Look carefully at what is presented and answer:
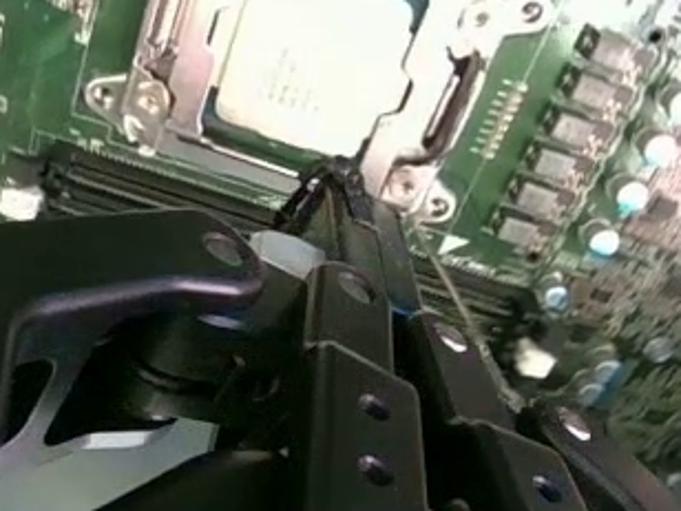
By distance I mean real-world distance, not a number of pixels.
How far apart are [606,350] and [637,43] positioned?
0.092 metres

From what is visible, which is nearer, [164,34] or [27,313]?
[27,313]

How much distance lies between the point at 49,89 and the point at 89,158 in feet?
0.066

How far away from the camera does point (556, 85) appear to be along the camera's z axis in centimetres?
22.9

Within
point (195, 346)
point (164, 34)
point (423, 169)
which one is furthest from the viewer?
point (423, 169)

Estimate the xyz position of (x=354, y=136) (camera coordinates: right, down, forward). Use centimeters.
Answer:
(0.3, -3.0, 22.6)

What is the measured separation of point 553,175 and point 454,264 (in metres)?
0.038

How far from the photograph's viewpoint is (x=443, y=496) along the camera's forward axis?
0.105 meters

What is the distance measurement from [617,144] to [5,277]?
187mm

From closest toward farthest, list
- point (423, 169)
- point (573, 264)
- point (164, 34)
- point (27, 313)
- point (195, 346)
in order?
point (27, 313) → point (195, 346) → point (164, 34) → point (423, 169) → point (573, 264)

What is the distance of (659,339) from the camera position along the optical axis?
26.9 centimetres

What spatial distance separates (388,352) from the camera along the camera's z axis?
4.41 inches

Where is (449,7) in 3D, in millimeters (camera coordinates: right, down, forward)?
(26, -59, 211)

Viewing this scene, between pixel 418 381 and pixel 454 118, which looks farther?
pixel 454 118

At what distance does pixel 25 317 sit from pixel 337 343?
38mm

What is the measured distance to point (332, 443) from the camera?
0.085 meters

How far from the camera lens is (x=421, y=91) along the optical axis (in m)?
0.222

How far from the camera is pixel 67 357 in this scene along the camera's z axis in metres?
0.096

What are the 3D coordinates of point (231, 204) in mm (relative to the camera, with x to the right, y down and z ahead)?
(-30, -14, 240)

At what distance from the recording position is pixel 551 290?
25.0 centimetres

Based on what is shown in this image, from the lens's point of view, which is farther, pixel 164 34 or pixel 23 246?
pixel 164 34

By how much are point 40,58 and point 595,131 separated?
145 mm

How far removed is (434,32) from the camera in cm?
21.4
